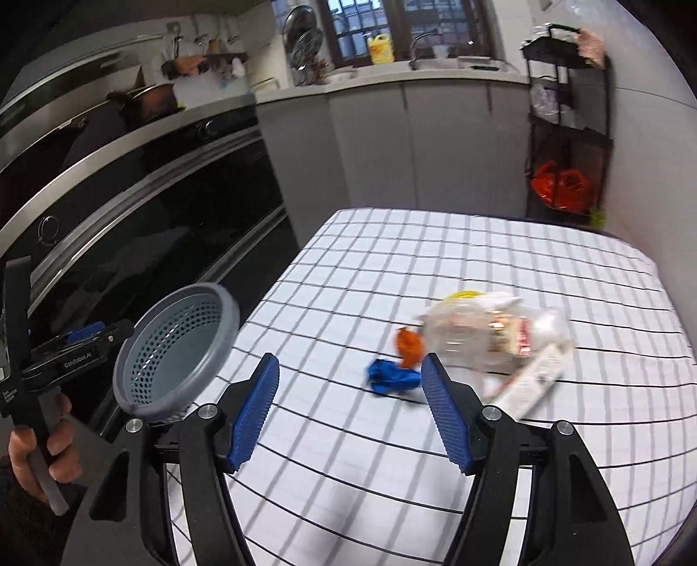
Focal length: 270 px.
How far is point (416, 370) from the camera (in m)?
0.260
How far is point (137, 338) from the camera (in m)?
0.389
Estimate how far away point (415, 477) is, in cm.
18.2
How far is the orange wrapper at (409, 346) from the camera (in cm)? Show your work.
True size ~ 2.9 cm
Edges: (396, 350), (423, 344)
Apparent size = sqrt((423 - 396)**2 + (350 - 344)**2) = 28 px
Distance from the camera = focal length * true size / apparent size = 270 * 2.9 / 28 = 28.0 cm
